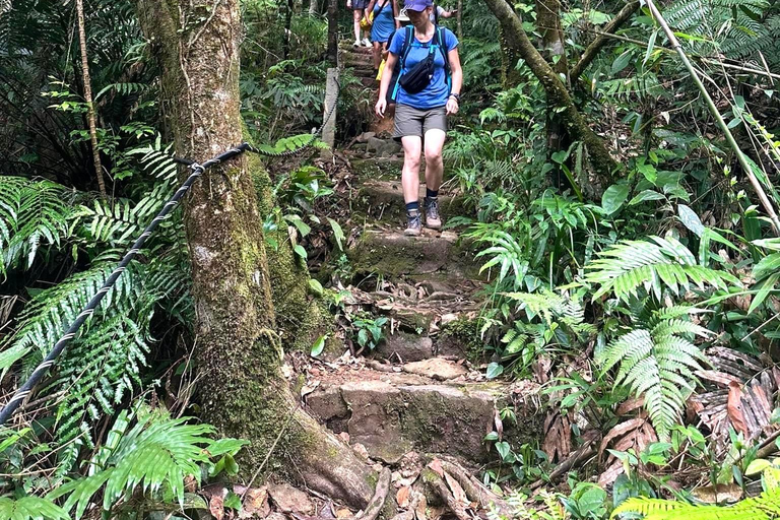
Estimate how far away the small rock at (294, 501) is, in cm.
236.1
